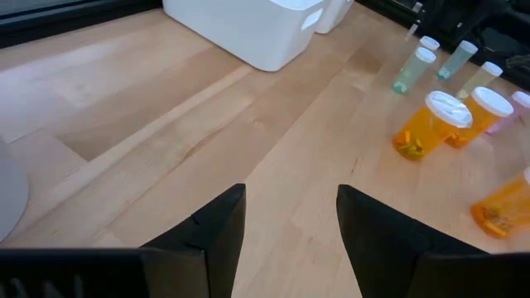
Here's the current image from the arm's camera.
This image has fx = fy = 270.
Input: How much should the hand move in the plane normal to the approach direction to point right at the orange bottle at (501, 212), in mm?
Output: 204 mm to the right and 80 mm down.
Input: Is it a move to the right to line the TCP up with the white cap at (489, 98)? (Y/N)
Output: Y.
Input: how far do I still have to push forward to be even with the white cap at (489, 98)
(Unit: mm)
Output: 205 mm.
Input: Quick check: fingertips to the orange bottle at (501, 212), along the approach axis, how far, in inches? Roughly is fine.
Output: 4 in.
